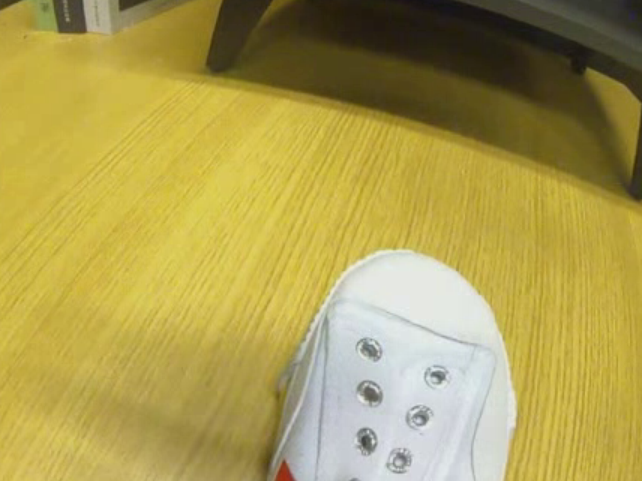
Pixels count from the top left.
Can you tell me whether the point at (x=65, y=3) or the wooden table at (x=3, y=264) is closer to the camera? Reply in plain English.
Of the wooden table at (x=3, y=264) and the point at (x=65, y=3), the one nearer the lens is the wooden table at (x=3, y=264).
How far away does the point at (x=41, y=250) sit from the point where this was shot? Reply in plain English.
The point at (x=41, y=250) is at a depth of 187 mm.
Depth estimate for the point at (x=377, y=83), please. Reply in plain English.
From the lens, the point at (x=377, y=83) is about 295 mm away.
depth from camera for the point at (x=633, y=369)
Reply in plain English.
The camera depth at the point at (x=633, y=369) is 175 mm.
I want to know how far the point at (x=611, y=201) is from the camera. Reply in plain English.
The range from the camera to the point at (x=611, y=201) is 246 mm.
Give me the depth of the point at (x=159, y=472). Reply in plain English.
The point at (x=159, y=472) has a depth from the camera of 133 mm.
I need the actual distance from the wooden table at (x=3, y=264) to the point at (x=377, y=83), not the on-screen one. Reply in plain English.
The actual distance between the wooden table at (x=3, y=264) and the point at (x=377, y=83) is close to 238 mm.
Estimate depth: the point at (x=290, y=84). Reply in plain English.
The depth of the point at (x=290, y=84) is 285 mm.
